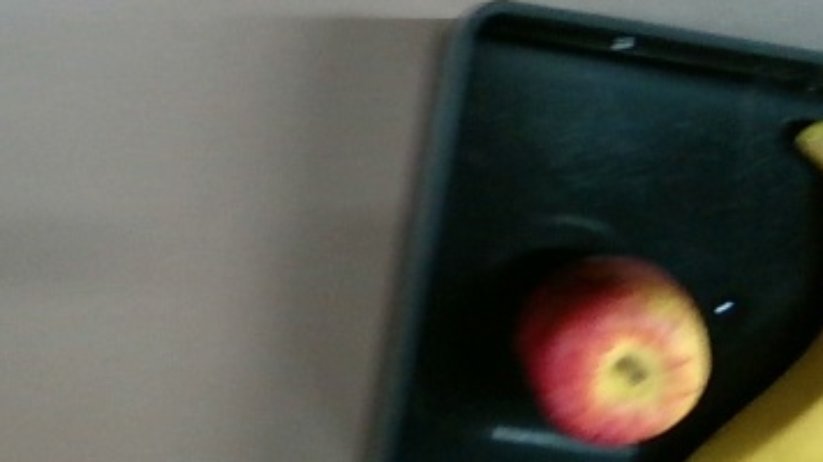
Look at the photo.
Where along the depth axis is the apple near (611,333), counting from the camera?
33.8 cm.
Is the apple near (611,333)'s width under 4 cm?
No
